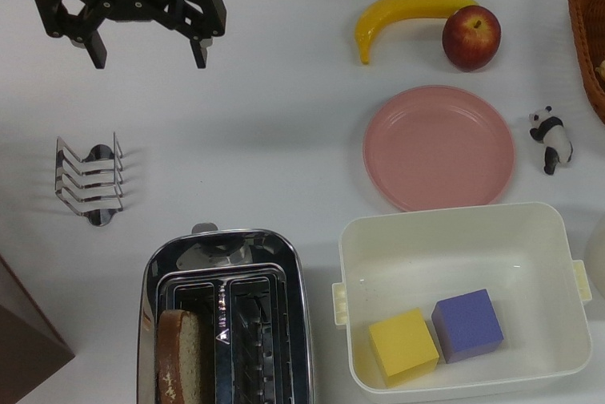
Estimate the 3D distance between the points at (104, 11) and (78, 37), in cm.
5.2
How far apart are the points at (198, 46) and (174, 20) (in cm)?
4.1
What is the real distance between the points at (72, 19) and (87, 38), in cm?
2.0
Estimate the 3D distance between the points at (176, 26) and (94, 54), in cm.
9.4
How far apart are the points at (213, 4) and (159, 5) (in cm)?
4.4
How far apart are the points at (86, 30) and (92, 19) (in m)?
0.022
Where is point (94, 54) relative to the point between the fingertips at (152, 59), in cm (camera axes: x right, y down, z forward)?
-4.4, 0.0, -2.4
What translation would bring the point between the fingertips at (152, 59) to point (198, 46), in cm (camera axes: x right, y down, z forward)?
5.0, -0.6, -2.9
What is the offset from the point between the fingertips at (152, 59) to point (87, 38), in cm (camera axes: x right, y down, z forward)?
-4.6, -1.1, -3.6
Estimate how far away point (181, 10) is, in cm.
61.6
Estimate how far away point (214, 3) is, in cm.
60.8
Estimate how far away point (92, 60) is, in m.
0.653
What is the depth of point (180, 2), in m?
0.620
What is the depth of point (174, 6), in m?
0.620
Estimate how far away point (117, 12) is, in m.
0.602
